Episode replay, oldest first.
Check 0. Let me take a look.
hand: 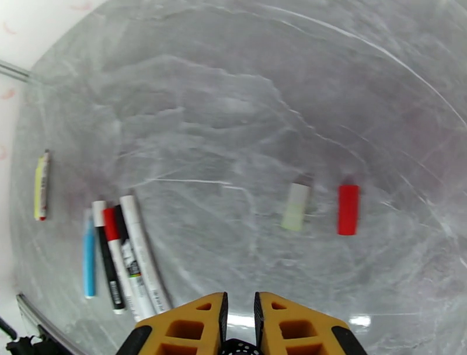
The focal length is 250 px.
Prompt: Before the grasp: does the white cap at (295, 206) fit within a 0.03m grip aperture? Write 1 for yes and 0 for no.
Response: 1

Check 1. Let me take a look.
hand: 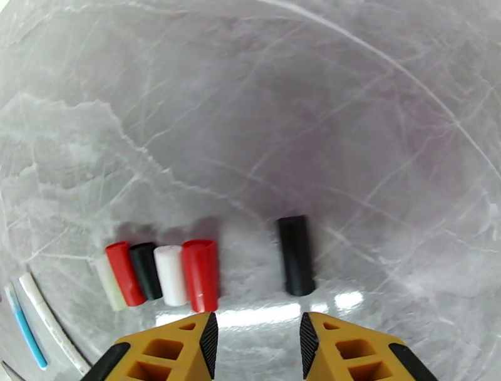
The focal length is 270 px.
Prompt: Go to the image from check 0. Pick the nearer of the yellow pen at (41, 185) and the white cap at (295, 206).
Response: the white cap

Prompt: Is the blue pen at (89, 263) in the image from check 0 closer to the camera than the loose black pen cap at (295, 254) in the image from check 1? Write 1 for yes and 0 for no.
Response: 0

